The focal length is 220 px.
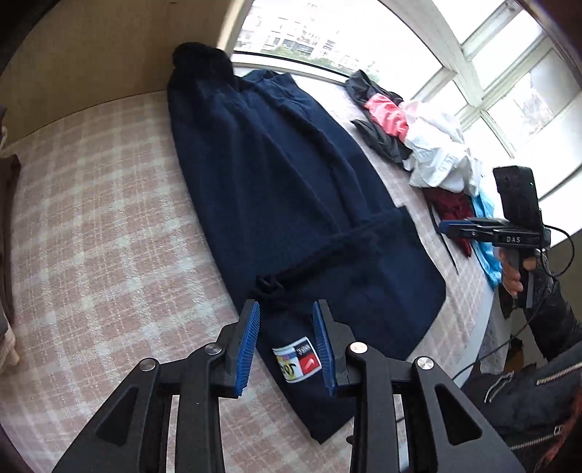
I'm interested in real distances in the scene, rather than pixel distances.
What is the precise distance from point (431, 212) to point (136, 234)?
0.47 m

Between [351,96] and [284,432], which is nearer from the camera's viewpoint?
[284,432]

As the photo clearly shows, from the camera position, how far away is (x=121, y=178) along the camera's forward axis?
0.536ft

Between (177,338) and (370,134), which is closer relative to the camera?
(177,338)

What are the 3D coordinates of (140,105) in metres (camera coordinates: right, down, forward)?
(-0.196, -0.187, 0.203)

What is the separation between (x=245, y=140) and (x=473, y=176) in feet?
1.65

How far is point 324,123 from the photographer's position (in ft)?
0.98

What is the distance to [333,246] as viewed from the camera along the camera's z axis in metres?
0.21

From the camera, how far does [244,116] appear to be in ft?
0.70

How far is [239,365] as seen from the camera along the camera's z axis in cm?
7.1

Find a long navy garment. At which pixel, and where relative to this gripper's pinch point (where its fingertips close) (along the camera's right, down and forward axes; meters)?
[291, 204], offset (0.004, -0.075, 0.084)

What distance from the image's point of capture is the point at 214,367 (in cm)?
6.9

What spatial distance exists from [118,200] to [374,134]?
0.41 metres

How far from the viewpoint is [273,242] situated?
19.0 cm

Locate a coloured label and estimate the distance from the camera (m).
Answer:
(297, 360), 0.149 m

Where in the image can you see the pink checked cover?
[91, 237]

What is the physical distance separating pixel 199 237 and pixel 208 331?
0.08m

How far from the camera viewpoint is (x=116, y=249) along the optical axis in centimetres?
14.2

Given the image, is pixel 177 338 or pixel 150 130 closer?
pixel 177 338

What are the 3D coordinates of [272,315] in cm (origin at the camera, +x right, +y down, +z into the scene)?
(-1.2, 5.3, 16.6)
